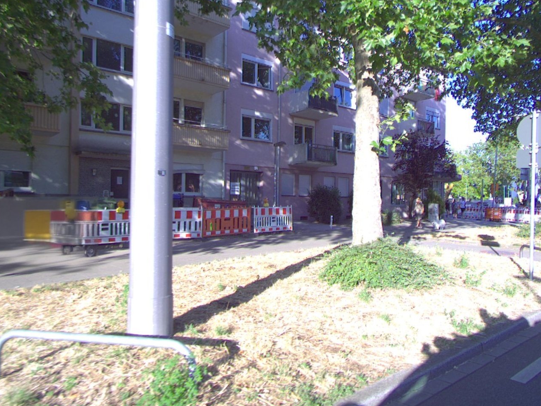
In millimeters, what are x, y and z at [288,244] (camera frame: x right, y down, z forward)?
(564, 1213, 12881)

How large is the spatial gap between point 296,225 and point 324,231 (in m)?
2.67

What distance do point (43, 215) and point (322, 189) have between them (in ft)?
48.8

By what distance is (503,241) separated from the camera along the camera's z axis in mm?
13776

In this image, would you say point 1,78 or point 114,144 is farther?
point 114,144

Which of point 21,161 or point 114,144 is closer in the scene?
point 21,161

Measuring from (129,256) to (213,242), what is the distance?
3.50 m

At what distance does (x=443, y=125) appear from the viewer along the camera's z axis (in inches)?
1360

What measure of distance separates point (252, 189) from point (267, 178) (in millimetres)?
996

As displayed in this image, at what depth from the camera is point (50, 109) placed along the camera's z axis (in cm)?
887

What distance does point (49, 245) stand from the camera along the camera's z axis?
417 inches

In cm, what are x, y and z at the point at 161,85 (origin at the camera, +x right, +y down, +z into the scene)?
(-102, -106, 390)

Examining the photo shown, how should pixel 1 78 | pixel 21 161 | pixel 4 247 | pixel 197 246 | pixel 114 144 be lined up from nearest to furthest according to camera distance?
1. pixel 1 78
2. pixel 4 247
3. pixel 197 246
4. pixel 21 161
5. pixel 114 144

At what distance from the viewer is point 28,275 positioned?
791 cm

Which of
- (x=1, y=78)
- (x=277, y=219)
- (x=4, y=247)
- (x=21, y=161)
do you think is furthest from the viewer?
(x=277, y=219)

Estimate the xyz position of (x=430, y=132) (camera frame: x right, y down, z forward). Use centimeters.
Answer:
(1152, -493, 3052)

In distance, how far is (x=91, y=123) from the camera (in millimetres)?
16756

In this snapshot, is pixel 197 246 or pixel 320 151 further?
pixel 320 151

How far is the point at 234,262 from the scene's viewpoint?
866 centimetres

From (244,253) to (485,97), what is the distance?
16.0 meters

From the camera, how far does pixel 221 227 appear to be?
55.7 ft

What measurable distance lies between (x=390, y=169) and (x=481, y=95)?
9.45 meters

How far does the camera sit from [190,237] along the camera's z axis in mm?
14293
